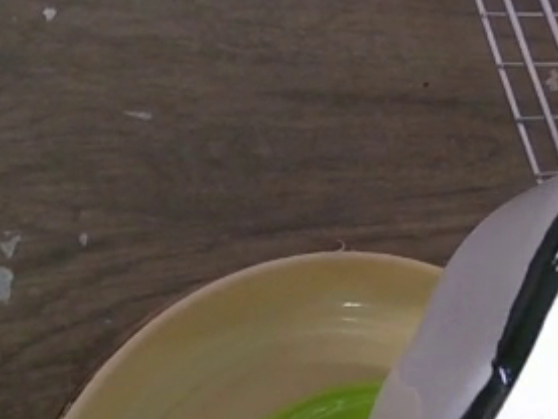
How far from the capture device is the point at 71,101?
12.95 inches

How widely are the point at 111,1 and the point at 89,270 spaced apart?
5.04 inches

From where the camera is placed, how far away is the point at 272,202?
0.325 meters

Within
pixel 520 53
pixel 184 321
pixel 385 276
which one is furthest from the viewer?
pixel 520 53

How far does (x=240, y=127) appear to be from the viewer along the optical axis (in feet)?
1.114

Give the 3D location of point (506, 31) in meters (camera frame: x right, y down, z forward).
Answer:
(0.119, -0.094, 0.403)

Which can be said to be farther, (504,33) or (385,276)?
(504,33)

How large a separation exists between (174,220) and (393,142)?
0.105m

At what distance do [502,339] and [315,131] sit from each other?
27.2 centimetres

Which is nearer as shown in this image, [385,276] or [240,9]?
[385,276]

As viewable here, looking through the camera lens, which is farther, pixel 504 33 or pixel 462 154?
pixel 504 33

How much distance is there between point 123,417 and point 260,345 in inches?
1.83

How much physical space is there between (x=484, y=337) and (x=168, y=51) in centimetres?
28.9

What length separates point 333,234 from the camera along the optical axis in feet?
1.064

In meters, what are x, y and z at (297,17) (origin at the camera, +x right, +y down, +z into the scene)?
(0.009, -0.091, 0.376)

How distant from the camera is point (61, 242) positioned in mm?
300

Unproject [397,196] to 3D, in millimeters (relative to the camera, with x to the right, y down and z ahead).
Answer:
(52, -6, 339)

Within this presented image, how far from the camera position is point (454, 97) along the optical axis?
1.225ft

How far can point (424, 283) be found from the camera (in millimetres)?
259

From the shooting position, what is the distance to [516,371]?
0.256 feet

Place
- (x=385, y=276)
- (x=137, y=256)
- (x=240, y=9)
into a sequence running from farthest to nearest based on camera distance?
(x=240, y=9)
(x=137, y=256)
(x=385, y=276)

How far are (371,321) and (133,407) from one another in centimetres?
8.0

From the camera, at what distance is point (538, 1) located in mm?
420
